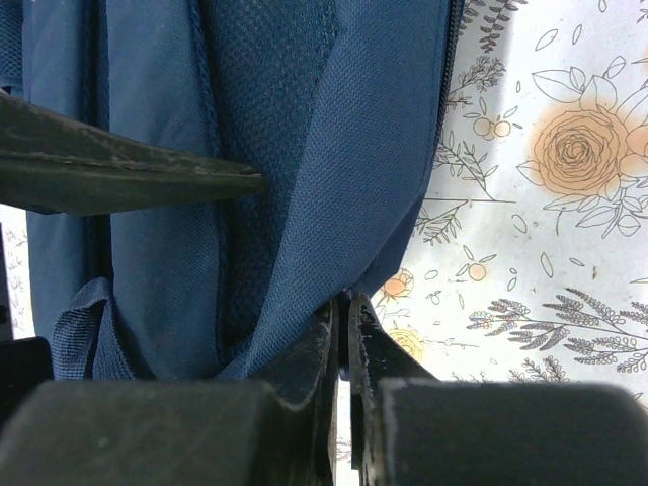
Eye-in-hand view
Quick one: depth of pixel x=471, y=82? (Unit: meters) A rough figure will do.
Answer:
0.23
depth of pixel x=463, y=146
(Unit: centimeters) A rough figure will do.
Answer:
23
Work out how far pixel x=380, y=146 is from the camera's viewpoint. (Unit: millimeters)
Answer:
120
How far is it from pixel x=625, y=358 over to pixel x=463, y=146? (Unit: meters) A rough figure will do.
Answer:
0.13
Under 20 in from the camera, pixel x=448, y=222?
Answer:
Yes
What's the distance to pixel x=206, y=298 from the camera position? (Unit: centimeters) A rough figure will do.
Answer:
14
